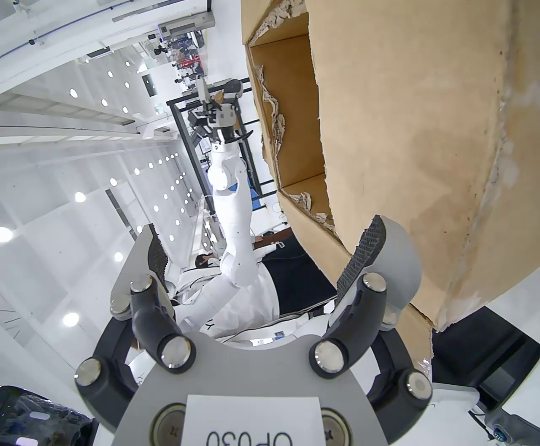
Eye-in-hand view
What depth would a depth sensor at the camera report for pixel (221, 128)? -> About 53.0 centimeters
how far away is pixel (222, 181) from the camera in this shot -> About 56.4 centimeters
